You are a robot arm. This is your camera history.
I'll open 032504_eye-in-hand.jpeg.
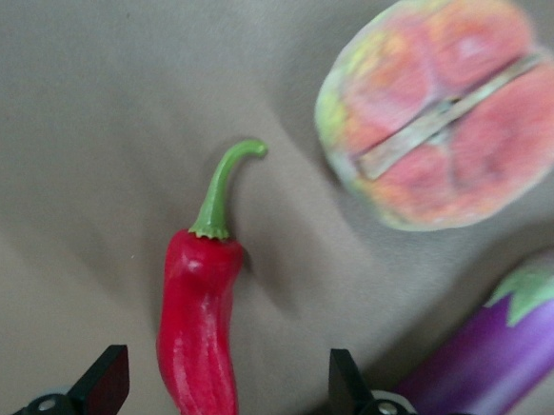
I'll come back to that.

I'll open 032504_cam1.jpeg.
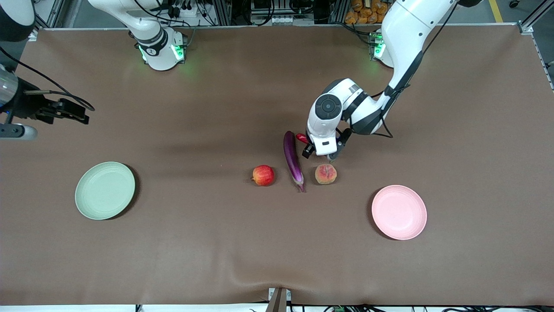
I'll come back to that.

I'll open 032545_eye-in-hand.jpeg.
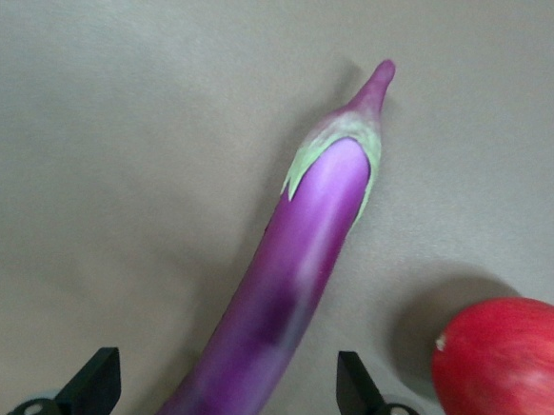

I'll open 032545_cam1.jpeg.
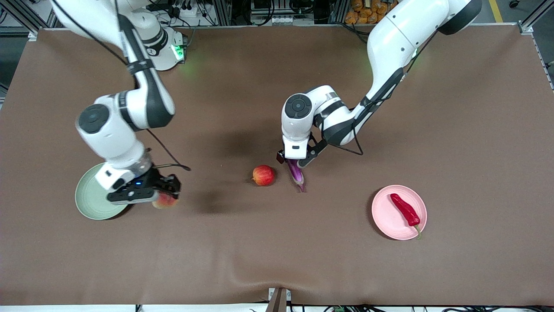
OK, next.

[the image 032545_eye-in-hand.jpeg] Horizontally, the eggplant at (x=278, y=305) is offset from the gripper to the right.
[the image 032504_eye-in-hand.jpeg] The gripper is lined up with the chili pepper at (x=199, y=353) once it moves 0.013m left and 0.010m up.
